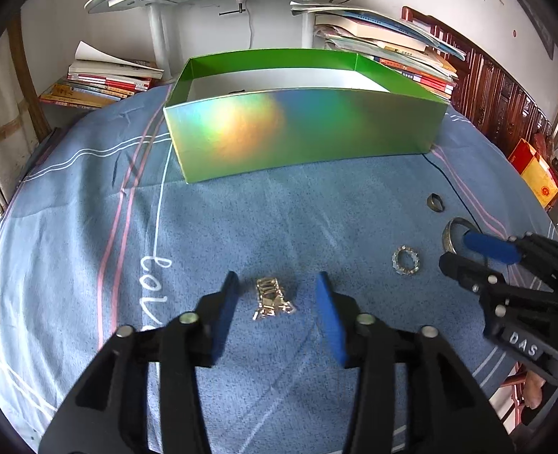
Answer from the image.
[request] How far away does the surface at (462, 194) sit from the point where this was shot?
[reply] 18.2 cm.
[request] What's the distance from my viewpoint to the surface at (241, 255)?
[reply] 14.1 cm.
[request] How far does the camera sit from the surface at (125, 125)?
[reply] 25.6 cm.
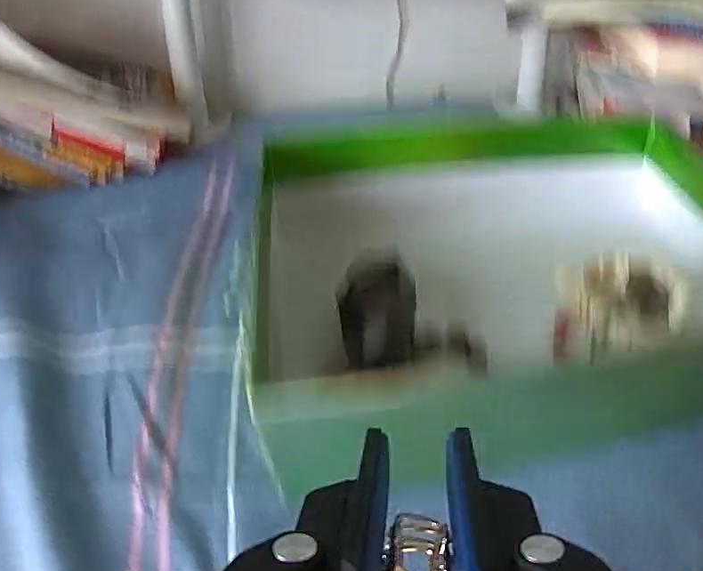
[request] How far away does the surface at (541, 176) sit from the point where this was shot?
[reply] 35.6 cm.
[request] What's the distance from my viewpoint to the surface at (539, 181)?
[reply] 35.9 cm.
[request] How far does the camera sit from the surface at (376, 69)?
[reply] 56.9 cm.
